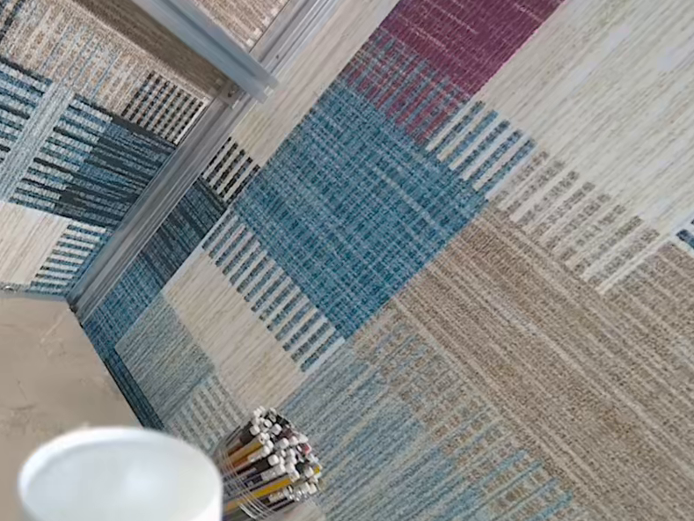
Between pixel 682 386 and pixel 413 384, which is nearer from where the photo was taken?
pixel 682 386

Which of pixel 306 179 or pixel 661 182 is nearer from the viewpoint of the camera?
pixel 661 182

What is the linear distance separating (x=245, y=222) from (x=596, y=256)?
34.9 cm

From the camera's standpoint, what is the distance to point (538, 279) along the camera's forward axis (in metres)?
0.656

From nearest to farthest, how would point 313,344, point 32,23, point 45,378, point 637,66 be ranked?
point 32,23
point 45,378
point 637,66
point 313,344

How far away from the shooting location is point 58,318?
70.8cm

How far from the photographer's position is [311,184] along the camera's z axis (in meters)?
0.735

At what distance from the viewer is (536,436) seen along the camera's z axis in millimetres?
641

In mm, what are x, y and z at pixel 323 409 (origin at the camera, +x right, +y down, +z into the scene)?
(-29, 157, 701)

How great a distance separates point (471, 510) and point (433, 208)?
28.2cm

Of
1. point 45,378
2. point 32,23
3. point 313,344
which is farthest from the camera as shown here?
point 313,344

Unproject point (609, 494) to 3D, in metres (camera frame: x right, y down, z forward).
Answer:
(0.208, 0.189, 0.621)

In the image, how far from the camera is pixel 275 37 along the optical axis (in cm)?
74.0

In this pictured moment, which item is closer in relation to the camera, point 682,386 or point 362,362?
point 682,386

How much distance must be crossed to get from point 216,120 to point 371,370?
34.8 cm

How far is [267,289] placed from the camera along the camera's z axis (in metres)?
0.739

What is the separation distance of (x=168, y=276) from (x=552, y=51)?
0.471 metres

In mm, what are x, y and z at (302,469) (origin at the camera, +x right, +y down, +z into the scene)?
(-38, 162, 508)

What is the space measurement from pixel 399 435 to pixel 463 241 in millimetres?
196

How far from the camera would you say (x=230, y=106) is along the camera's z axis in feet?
2.517

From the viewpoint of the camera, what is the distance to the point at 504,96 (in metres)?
0.684

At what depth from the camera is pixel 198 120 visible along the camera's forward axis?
0.766 metres

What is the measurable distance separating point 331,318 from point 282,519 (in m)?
0.251
